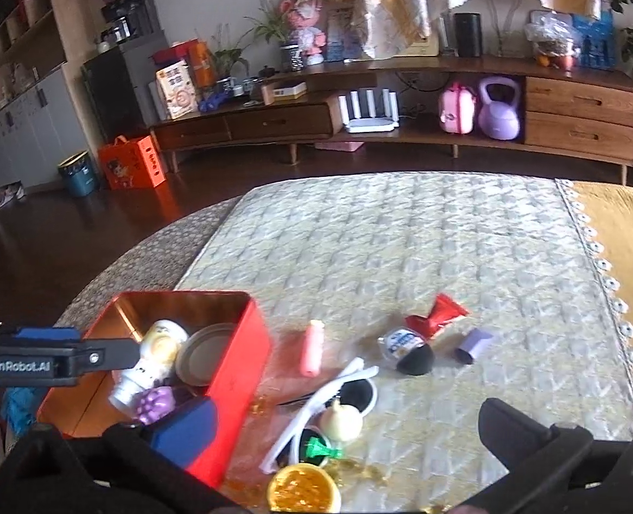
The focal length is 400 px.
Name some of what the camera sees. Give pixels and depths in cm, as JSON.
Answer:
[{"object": "red tin box", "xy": [245, 370], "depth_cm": 32.5}, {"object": "gold-filled cup", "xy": [303, 488], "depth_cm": 22.9}, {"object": "red wrapper", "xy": [437, 313], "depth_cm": 34.7}, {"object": "black-and-white capsule", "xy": [407, 351], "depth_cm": 32.6}, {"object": "quilted runner", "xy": [413, 240], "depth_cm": 48.0}, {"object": "pink tube", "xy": [312, 349], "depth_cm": 35.2}]

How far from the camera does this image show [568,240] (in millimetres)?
426

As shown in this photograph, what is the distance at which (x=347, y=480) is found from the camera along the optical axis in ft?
0.842

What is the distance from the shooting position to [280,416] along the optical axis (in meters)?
0.315

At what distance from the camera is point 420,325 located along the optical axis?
0.348 meters

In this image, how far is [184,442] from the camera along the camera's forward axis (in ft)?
0.326

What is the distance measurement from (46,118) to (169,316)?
3.122 metres

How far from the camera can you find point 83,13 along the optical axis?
2105mm

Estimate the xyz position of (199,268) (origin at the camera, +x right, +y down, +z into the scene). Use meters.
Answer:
(-0.156, 0.013, 0.525)

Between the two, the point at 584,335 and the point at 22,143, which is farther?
the point at 22,143

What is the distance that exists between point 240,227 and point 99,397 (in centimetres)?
31.1

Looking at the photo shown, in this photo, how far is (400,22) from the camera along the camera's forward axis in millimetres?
1535

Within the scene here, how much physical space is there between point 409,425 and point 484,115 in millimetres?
1497

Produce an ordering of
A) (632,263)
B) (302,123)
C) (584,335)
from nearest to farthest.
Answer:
(584,335) → (632,263) → (302,123)

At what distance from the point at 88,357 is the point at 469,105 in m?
1.626

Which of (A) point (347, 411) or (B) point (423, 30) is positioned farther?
(B) point (423, 30)

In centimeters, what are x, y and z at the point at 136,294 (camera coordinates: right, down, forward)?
(-19.4, 3.6, 40.3)

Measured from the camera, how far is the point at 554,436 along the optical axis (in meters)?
0.074
